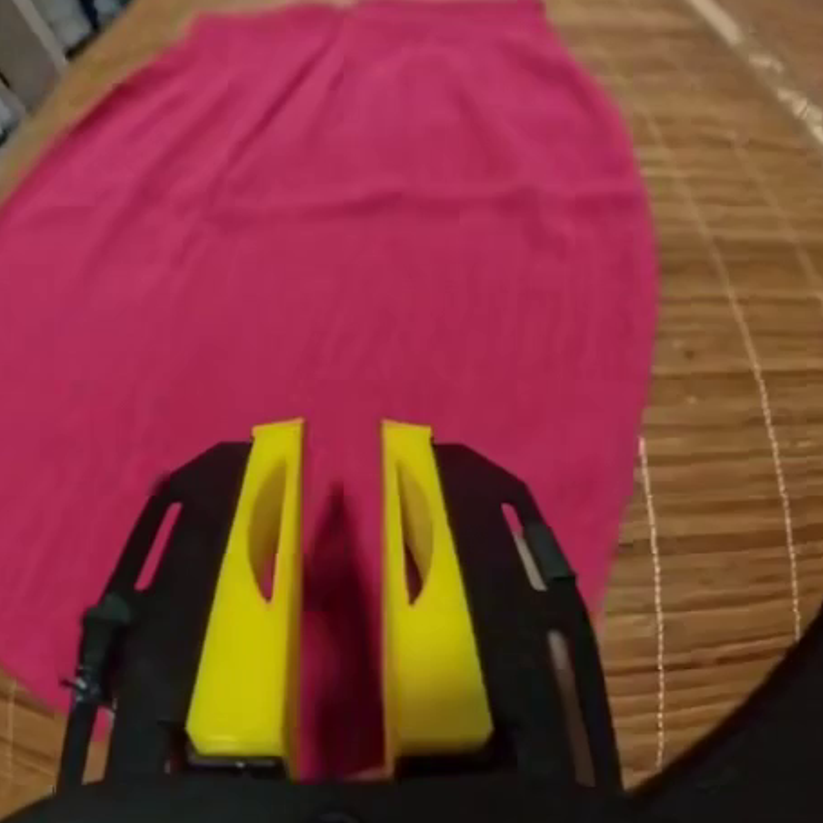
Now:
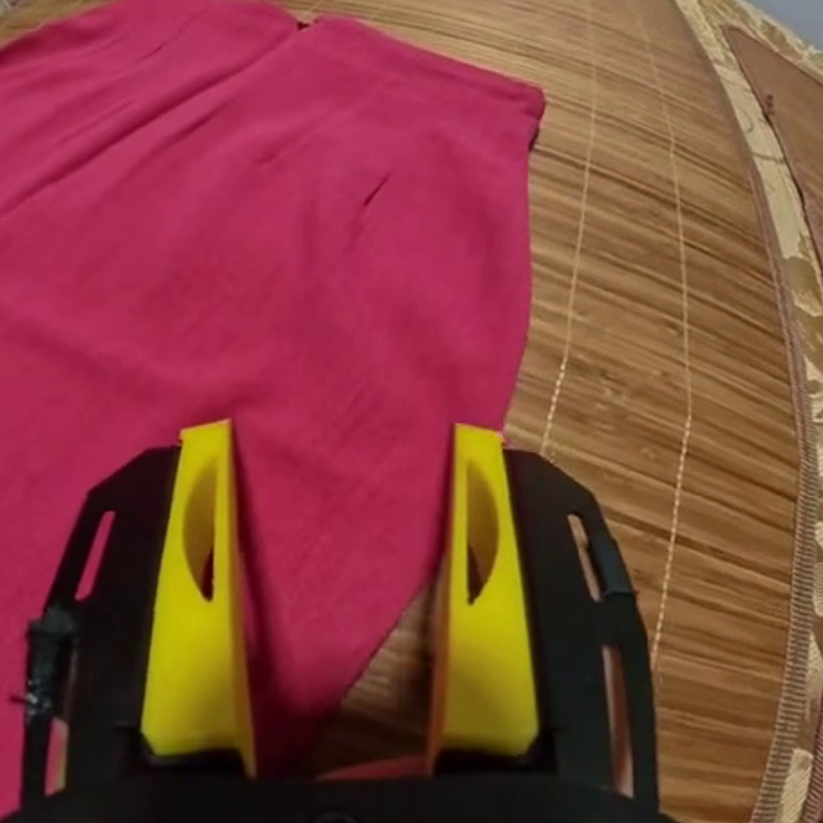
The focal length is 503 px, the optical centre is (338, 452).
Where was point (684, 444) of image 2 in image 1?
[737, 144]
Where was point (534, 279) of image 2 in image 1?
[606, 94]
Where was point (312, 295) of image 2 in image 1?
[497, 134]
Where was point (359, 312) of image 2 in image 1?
[529, 134]
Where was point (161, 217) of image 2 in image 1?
[365, 129]
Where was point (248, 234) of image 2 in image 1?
[432, 119]
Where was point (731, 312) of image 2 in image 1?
[719, 78]
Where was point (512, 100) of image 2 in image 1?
[524, 8]
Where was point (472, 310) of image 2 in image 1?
[587, 116]
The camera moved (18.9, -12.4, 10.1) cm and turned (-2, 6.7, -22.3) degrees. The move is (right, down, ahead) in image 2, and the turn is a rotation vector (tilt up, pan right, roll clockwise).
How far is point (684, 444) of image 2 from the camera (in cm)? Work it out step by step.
In image 1: (737, 144)
Lens distortion: too large to triangulate
Estimated depth ~ 22.9 cm
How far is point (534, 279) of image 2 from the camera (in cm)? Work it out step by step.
In image 1: (606, 94)
Lens distortion: too large to triangulate
Estimated depth ~ 26.8 cm
